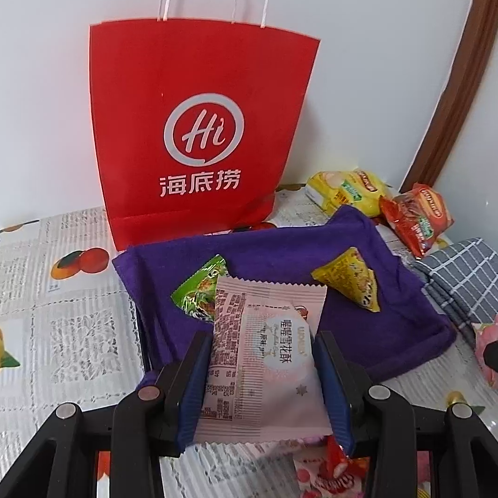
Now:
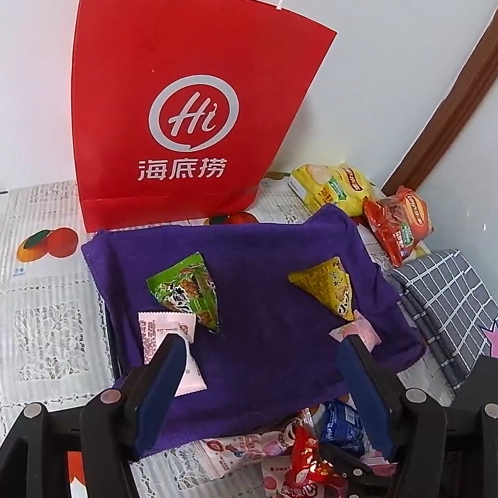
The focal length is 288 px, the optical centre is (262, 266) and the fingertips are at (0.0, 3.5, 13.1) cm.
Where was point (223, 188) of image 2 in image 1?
[241, 199]
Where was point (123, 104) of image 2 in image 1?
[139, 128]
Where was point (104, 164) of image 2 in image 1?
[128, 184]
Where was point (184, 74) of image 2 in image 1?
[190, 95]
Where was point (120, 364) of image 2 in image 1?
[152, 363]
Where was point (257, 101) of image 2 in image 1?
[259, 112]
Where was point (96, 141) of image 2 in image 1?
[119, 163]
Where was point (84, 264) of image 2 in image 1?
[115, 277]
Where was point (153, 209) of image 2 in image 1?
[177, 223]
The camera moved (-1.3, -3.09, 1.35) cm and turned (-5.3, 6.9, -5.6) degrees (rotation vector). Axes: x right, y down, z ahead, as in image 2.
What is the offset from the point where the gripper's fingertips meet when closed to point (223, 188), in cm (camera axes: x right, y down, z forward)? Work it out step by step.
In image 1: (241, 199)
Lens distortion: small
With the camera's turn undone = (241, 199) rotated by (5.3, -6.9, 5.6) degrees = (213, 165)
Disparity in y = 165 − 188 = -23 px
Pixels from centre = 165 − 266 = -101 px
Depth = (focal length × move down − pixels from centre × move ahead) / disparity = (288 × (-3.09) − (-101) × 1.35) / (-23) = (-889.92 − (-136.35)) / (-23) = -753.57 / (-23) = 32.8 cm
Right of the camera ≈ -4.6 cm
Down from the camera ≈ -9.1 cm
From the fingertips = (right, down, depth) − fingertips = (-4.6, -9.1, 32.8) − (0.0, 3.5, 13.1) = (-4.6, -12.6, 19.7) cm
Is that point where the fingertips would close? no
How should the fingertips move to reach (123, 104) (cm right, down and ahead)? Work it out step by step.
In image 1: (139, 128)
Lens distortion: too large to triangulate
Depth ≈ 19.2 cm
Right of the camera ≈ -11.7 cm
Down from the camera ≈ -13.5 cm
From the fingertips = (right, down, depth) − fingertips = (-11.7, -13.5, 19.2) − (0.0, 3.5, 13.1) = (-11.7, -17.0, 6.1) cm
Is that point where the fingertips would close? no
